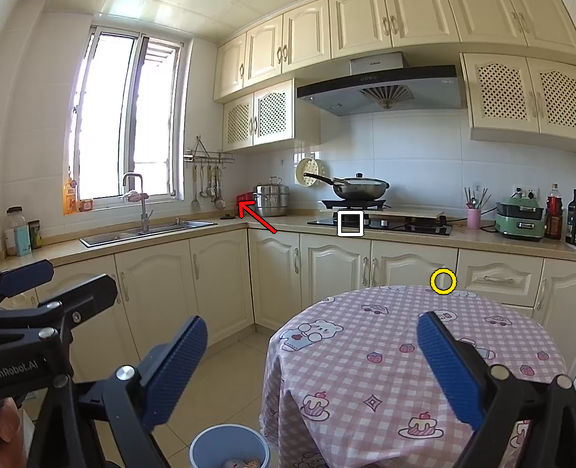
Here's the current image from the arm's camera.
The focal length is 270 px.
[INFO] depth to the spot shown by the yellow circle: 101 centimetres.
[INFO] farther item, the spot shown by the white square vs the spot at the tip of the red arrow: The spot at the tip of the red arrow.
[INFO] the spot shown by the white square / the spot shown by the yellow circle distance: 60 centimetres.
